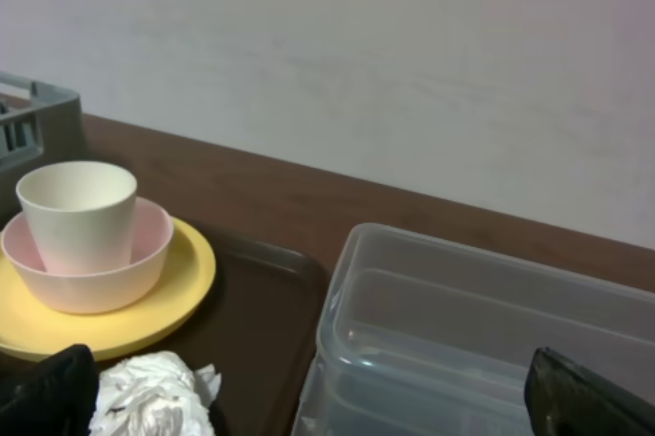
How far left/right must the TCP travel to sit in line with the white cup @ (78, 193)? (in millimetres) left: 170 millimetres
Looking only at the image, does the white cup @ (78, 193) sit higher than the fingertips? yes
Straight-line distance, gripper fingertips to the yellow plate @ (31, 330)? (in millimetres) ~275 millimetres
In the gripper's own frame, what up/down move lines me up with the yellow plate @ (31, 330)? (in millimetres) down: 116 millimetres
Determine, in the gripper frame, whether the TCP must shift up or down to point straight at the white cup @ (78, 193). down
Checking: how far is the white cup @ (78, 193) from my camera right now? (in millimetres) ~321 millimetres
